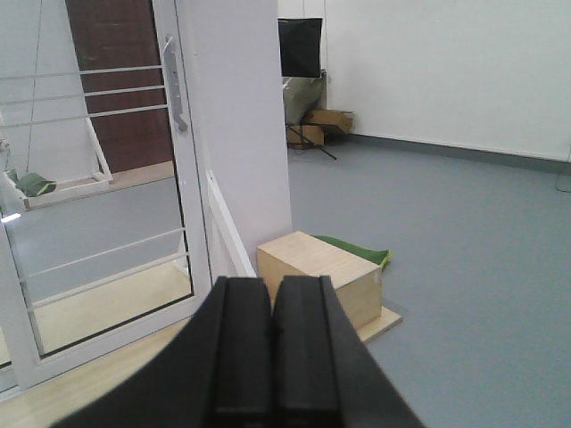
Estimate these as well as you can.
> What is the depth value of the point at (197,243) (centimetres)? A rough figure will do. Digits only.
173
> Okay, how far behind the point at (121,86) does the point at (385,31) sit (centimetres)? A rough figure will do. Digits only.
275
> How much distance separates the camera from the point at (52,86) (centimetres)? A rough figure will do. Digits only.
130
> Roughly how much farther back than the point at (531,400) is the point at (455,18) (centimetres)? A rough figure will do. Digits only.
236
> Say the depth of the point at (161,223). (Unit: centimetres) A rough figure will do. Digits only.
165
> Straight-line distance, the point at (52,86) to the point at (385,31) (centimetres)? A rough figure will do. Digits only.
357
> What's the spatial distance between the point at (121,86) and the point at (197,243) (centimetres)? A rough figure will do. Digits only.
64
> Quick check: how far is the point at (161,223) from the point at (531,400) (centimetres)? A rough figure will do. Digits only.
131
